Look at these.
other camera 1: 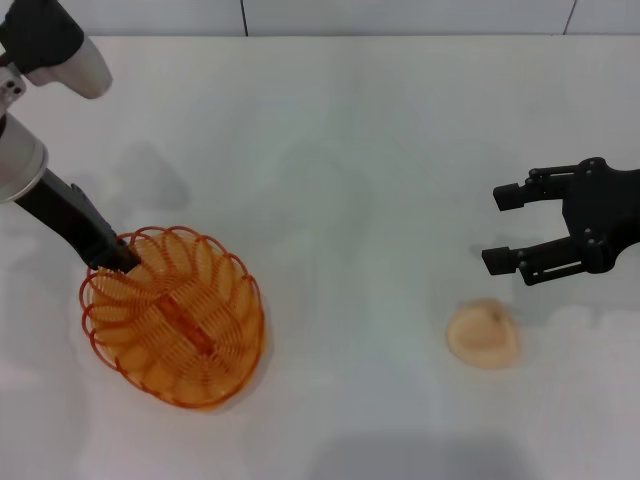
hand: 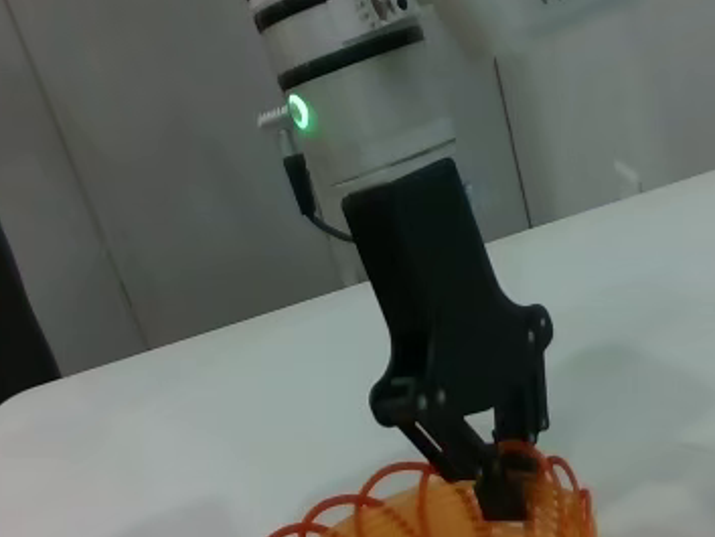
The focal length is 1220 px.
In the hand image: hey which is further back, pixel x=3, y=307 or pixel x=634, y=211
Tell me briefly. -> Pixel x=3, y=307 is the farther one.
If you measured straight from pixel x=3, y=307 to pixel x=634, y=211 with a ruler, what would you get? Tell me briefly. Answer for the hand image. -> Roughly 0.82 m in a straight line.
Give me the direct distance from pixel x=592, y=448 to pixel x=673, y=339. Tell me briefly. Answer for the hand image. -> Somewhere around 0.11 m.
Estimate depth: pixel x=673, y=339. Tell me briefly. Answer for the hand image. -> Around 0.66 m.
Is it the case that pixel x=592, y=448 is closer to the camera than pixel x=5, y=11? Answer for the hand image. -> Yep.
